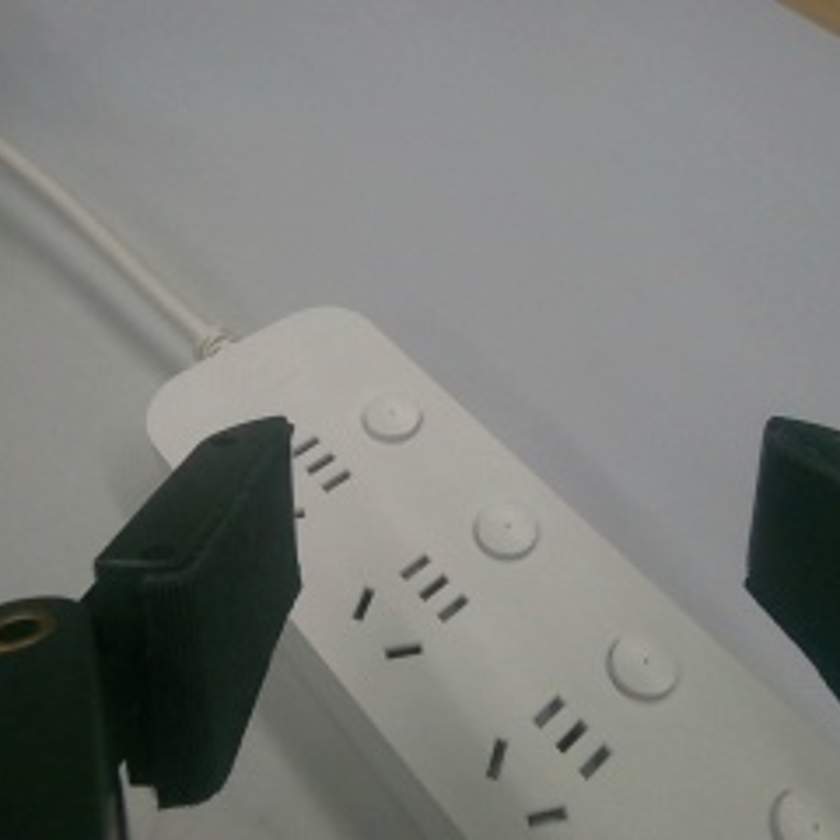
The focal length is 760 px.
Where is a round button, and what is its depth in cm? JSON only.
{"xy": [638, 663], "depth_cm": 15.8}
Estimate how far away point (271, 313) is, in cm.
25.4
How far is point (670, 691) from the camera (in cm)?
15.6
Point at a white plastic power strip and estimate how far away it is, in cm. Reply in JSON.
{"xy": [551, 712], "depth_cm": 15.3}
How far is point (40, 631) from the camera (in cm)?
6.6
